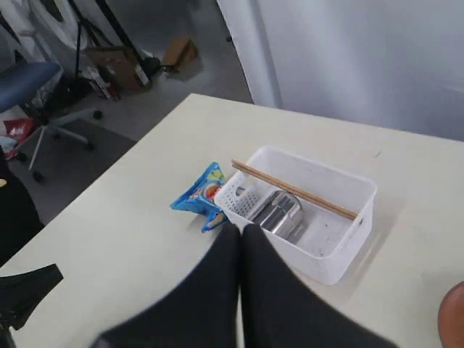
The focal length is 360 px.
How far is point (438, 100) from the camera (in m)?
0.736
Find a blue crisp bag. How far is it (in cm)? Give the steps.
Pixel: (197, 201)
Edge pixels: (193, 184), (226, 217)
Size in pixels = sqrt((226 - 193)**2 + (217 - 184)**2) = 47 px
True size ~ 8.7 cm
Distance from the camera = focal length * true size / size in pixels = 360 * 8.7 / 47 = 66.6 cm
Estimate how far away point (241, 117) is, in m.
0.887
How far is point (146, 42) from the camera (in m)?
3.790
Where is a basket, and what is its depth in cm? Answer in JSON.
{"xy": [321, 249], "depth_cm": 55.5}
